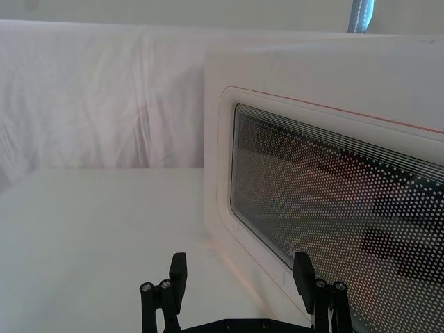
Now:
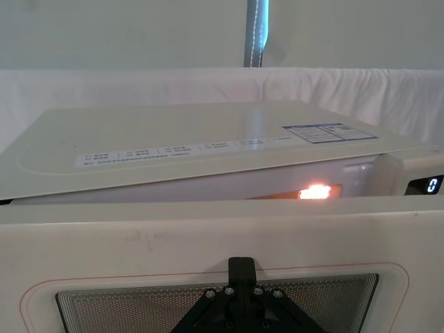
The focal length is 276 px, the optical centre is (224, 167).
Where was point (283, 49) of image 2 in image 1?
[386, 29]
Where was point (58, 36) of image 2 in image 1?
[201, 14]
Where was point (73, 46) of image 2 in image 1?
[210, 22]
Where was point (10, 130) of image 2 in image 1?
[176, 68]
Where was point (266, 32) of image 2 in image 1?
[371, 12]
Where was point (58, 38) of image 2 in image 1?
[201, 16]
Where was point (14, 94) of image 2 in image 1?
[184, 42]
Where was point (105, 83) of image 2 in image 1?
[243, 37]
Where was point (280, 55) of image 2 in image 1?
[382, 35]
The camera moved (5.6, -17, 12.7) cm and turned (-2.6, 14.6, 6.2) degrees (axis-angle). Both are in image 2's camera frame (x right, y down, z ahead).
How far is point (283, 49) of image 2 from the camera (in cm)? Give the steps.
Same point in image 1: (386, 29)
Lens distortion: small
With the camera's turn undone = (386, 29) rotated by (2.6, -14.6, -6.2) degrees = (290, 16)
Disparity in y = 16 - 49 = -33 px
Pixels from centre = 16 - 167 = -151 px
Depth = (focal length * move down - pixels from centre * move ahead) / disparity = (276 * (-17) - (-151) * 12.7) / (-33) = (-4692 - (-1917.7)) / (-33) = -2774.3 / (-33) = 84.1 cm
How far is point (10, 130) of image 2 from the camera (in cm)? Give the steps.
Same point in image 1: (176, 68)
Lens distortion: small
With the camera's turn undone = (176, 68) rotated by (2.6, -14.6, -6.2) degrees = (84, 55)
Disparity in y = 55 - 130 = -75 px
Pixels from centre = 55 - 167 = -112 px
Depth = (focal length * move down - pixels from centre * move ahead) / disparity = (276 * (-17) - (-112) * 12.7) / (-75) = (-4692 - (-1422.4)) / (-75) = -3269.6 / (-75) = 43.6 cm
